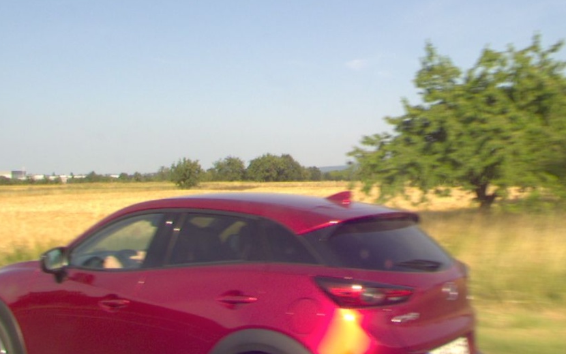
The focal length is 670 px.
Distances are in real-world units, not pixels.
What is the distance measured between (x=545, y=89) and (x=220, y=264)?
1522 centimetres

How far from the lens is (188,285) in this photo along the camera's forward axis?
388 centimetres

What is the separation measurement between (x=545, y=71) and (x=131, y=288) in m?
15.7

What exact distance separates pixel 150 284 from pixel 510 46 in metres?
16.4

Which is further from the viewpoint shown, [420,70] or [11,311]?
[420,70]

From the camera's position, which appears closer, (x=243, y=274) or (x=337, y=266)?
(x=337, y=266)

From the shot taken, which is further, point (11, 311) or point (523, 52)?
point (523, 52)

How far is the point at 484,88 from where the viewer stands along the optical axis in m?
19.0

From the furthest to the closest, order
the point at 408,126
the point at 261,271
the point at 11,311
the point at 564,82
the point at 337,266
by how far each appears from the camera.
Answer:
the point at 408,126 → the point at 564,82 → the point at 11,311 → the point at 261,271 → the point at 337,266

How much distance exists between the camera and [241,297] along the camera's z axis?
3622mm

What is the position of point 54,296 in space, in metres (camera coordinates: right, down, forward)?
(-1.50, 0.76, 4.57)

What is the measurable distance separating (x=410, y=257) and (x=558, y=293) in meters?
6.53

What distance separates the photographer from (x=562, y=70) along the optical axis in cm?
2054

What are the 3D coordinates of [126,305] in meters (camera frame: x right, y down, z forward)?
(-0.93, 0.74, 4.11)

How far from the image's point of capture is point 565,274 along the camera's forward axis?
9570mm

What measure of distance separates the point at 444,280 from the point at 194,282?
4.75 feet

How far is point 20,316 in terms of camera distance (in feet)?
16.0

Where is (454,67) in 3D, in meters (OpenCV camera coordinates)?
(5.19, -3.18, 19.87)

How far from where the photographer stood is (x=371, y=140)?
20.6 meters

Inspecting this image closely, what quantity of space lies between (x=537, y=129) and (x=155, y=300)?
1479 centimetres

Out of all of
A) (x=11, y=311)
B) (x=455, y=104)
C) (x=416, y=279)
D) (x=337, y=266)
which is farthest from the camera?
(x=455, y=104)

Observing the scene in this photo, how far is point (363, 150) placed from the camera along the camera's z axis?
67.4 ft

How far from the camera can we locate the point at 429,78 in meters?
18.8
